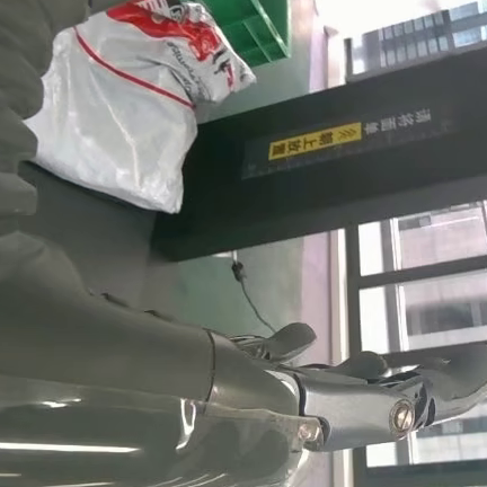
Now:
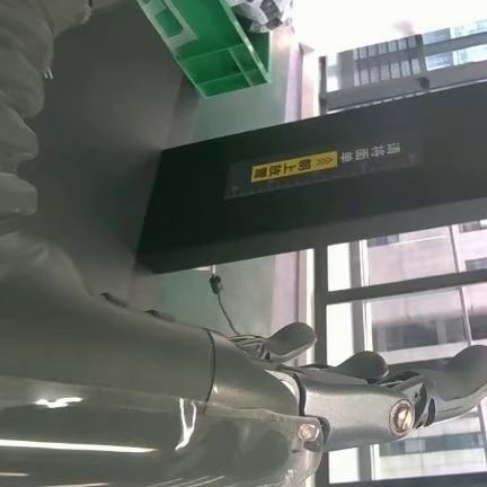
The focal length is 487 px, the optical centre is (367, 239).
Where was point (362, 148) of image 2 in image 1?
[388, 117]
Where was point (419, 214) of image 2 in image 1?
[453, 188]
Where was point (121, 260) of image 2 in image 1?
[136, 250]
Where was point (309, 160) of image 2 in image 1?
[330, 133]
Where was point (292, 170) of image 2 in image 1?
[312, 145]
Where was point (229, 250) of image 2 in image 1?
[248, 234]
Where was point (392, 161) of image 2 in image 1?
[422, 130]
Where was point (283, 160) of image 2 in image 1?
[302, 135]
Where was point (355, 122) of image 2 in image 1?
[380, 89]
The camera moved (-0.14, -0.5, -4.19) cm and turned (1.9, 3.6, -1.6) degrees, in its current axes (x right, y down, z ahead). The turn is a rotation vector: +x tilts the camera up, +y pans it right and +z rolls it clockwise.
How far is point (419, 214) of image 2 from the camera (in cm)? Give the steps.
Same point in image 1: (453, 188)
Lens distortion: small
With the camera's turn undone = (453, 188) rotated by (-1.9, -3.6, 1.6) degrees = (423, 207)
Shift in y = 207 − 214 = -7 px, too small to triangulate
Depth ≈ 46.6 cm
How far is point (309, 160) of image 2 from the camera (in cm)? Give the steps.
Same point in image 1: (330, 133)
Lens distortion: small
With the camera's turn undone = (330, 133) rotated by (-1.9, -3.6, 1.6) degrees = (302, 148)
Shift in y = 148 − 160 = -12 px
Pixels from centre = 148 − 239 = -91 px
Depth = (focal length × move down − pixels from centre × move ahead) ÷ shift = (487 × (-0.5) − (-91) × (-4.19)) ÷ (-12) = (-243.5 − 381.29) ÷ (-12) = -624.79 ÷ (-12) = 52.1 cm
